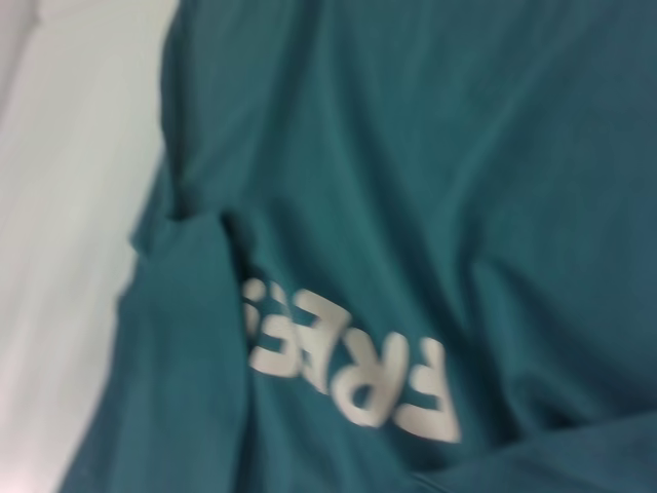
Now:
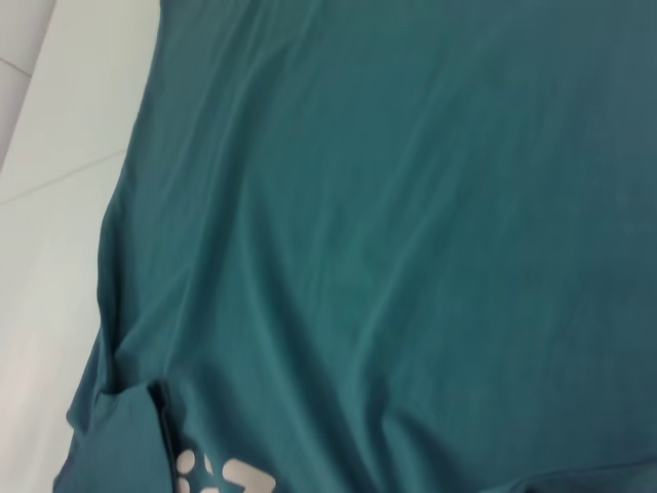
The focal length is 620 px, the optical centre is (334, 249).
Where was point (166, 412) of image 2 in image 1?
[234, 241]
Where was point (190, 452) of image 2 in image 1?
[258, 280]
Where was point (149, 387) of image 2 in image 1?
[216, 215]
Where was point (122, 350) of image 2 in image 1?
[186, 179]
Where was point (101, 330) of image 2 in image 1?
[163, 156]
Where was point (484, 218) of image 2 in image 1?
[617, 56]
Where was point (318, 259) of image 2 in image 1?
[410, 95]
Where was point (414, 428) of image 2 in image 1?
[508, 273]
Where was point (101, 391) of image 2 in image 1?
[164, 216]
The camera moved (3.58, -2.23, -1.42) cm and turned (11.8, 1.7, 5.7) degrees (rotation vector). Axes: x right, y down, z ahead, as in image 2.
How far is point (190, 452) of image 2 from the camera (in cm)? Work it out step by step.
In image 1: (258, 280)
Lens distortion: small
Without the rotation = (258, 280) rotated by (-11.8, -1.7, -5.7) degrees = (246, 420)
Disparity in x = 246 - 190 = 56 px
Pixels from centre = 246 - 334 = -88 px
Depth = (focal length * move right - pixels from centre * move ahead) / disparity = (620 * 3.58 - (-88) * (-1.42)) / 56 = (2219.6 - 124.96) / 56 = 2094.64 / 56 = 37.4 cm
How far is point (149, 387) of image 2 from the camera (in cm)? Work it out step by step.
In image 1: (216, 215)
Lens distortion: small
Without the rotation = (216, 215) rotated by (-11.8, -1.7, -5.7) degrees = (199, 357)
Disparity in x = 199 - 149 = 50 px
Pixels from centre = 199 - 334 = -135 px
Depth = (focal length * move right - pixels from centre * move ahead) / disparity = (620 * 3.58 - (-135) * (-1.42)) / 50 = (2219.6 - 191.7) / 50 = 2027.9 / 50 = 40.6 cm
